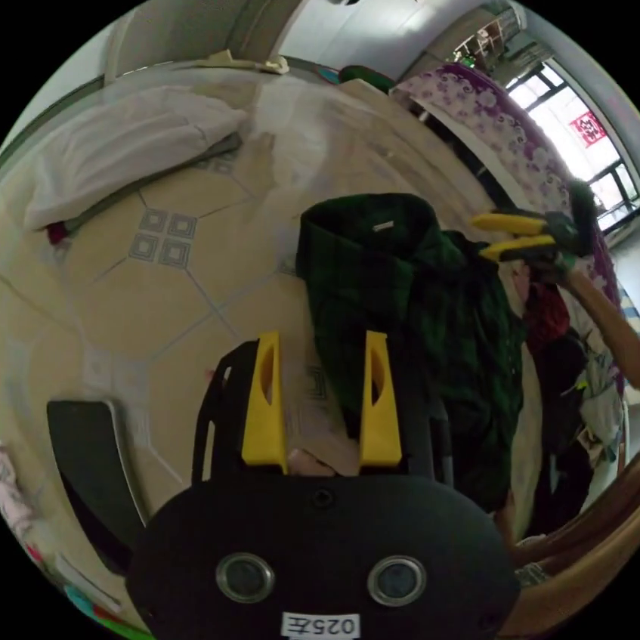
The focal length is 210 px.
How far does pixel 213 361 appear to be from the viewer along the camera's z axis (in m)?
0.209

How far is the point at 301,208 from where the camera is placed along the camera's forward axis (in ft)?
1.137

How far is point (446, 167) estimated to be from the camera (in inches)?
32.18

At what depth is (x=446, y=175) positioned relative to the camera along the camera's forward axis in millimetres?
806

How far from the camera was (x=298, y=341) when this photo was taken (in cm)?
25.4

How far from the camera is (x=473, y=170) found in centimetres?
87.5
